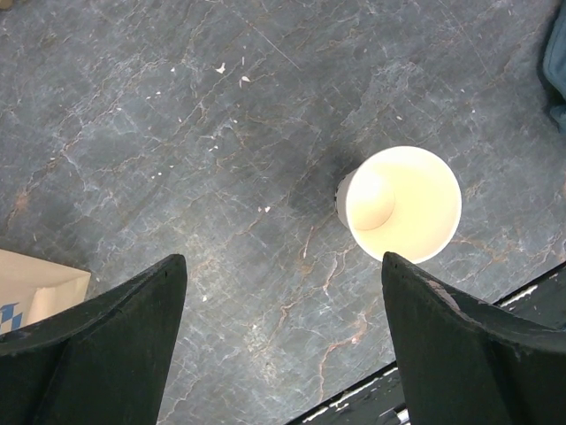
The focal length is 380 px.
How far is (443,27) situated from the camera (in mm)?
384

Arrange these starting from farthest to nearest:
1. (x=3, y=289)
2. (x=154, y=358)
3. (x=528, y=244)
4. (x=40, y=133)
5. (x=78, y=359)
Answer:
(x=528, y=244), (x=40, y=133), (x=3, y=289), (x=154, y=358), (x=78, y=359)

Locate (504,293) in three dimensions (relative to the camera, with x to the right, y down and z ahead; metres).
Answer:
(0.241, 0.088, 0.409)

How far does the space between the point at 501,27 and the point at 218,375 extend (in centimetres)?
46.3

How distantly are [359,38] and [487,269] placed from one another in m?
0.276

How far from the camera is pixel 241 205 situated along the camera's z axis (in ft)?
1.260

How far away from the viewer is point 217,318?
0.391 m

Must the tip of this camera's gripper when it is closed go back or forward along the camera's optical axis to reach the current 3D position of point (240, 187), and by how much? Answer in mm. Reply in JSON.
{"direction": "forward", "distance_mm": 233}

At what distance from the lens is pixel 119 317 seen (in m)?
0.090

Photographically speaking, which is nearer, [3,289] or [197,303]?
[3,289]

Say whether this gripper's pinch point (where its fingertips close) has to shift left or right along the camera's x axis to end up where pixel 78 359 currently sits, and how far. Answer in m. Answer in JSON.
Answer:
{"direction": "left", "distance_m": 0.039}

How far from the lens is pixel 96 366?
0.259 ft

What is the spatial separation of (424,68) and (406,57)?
0.021 metres

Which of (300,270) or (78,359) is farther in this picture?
(300,270)

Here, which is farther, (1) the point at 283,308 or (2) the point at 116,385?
(1) the point at 283,308

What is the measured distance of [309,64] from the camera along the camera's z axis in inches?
14.88

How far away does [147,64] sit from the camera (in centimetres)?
36.8

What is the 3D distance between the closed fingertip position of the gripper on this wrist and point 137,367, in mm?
66

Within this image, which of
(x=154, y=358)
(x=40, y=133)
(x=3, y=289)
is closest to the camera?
(x=154, y=358)

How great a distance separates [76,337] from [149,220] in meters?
0.320

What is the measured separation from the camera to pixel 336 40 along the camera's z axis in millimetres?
378

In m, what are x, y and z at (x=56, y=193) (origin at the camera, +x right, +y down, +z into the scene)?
(-0.220, -0.018, 0.371)

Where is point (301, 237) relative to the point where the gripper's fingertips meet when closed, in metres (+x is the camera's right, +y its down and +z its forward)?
(0.019, 0.007, 0.241)

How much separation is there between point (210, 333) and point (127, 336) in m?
0.314

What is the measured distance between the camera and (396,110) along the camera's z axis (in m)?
0.387

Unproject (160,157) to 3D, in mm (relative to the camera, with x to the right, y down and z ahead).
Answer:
(-120, -54, 375)

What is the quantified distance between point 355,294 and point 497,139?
0.221 metres
